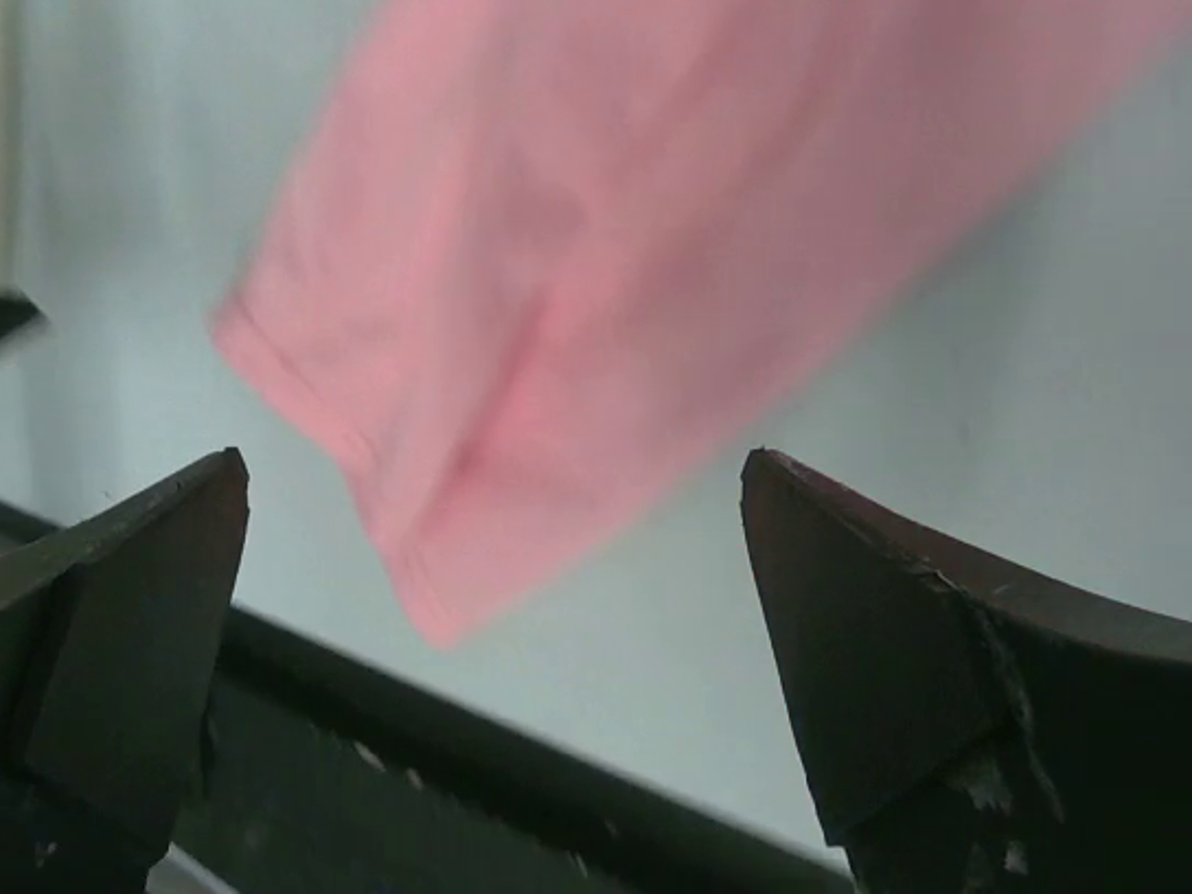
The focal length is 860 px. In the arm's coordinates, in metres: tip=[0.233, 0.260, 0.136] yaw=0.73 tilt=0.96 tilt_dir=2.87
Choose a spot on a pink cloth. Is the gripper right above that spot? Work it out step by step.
Pink cloth: pixel (673, 99)
Spot straight below the gripper: (745, 391)
Offset right in the picture ≈ -0.027 m
Offset up in the picture ≈ 0.083 m
Picture right, in the arm's axes = (cos(yaw), sin(yaw)) = (cos(0.73), sin(0.73)) = (0.745, 0.667)
Picture up, in the arm's axes = (-sin(yaw), cos(yaw)) = (-0.667, 0.745)
Move = offset right · picture right + offset up · picture up = -0.027 · (0.745, 0.667) + 0.083 · (-0.667, 0.745) = (-0.075, 0.044) m
Target = tip + move = (0.233, 0.260) + (-0.075, 0.044) = (0.158, 0.304) m
Length of the move = √((-0.075)² + 0.044²) = 0.087 m
Lined up (within 0.02 m)? 0.087 ≥ 0.02, so no
